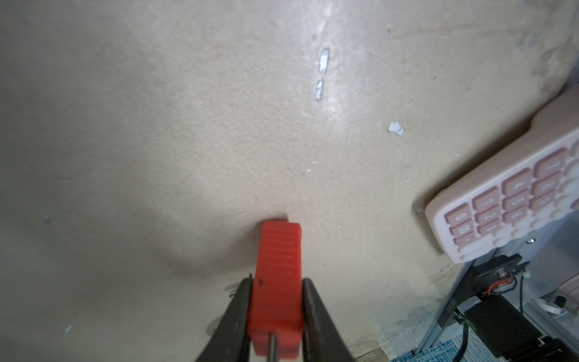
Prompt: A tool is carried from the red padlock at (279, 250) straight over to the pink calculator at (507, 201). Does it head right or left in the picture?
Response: right

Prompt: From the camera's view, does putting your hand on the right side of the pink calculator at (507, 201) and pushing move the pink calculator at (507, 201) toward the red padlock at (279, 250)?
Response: yes

